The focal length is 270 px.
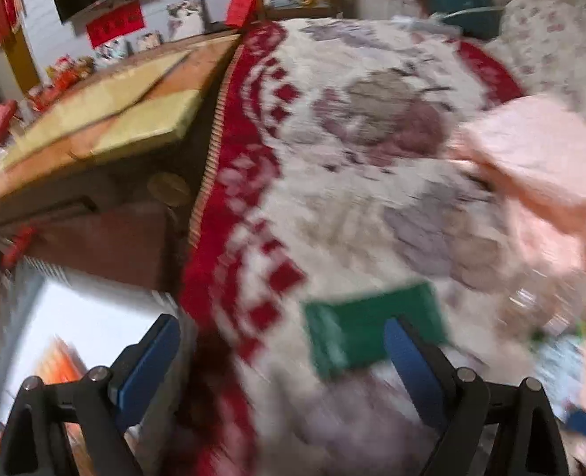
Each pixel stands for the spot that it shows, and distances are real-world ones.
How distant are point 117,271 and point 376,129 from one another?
32.2cm

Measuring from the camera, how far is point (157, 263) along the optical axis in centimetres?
20.9

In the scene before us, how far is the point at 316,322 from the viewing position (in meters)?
0.164

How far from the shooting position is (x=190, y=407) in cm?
14.9

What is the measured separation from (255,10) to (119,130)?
43.40 inches

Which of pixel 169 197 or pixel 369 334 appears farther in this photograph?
pixel 169 197

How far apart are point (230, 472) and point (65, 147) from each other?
2.013 ft

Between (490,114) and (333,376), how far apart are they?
341 mm

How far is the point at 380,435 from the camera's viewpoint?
12.3 cm

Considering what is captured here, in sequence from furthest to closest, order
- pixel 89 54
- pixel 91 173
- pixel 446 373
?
pixel 89 54, pixel 91 173, pixel 446 373

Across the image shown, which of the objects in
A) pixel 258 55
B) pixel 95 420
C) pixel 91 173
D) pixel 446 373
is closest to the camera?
pixel 95 420

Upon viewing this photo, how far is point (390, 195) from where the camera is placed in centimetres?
24.7

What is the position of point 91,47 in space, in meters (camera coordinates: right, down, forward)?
(-1.416, -1.382, 1.177)

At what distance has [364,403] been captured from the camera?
0.140m

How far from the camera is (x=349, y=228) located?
0.225m

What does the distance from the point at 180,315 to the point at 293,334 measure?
75 millimetres

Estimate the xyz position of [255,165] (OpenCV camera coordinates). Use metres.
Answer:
(-0.043, -0.084, 0.304)

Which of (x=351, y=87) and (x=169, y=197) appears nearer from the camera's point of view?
(x=351, y=87)

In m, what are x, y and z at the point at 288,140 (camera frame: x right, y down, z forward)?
(-0.005, -0.118, 0.315)

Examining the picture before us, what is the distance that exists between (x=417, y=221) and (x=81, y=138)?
595 millimetres

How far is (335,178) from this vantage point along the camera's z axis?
0.869 feet

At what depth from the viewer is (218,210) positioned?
26.1 centimetres

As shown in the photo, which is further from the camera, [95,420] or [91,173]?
[91,173]
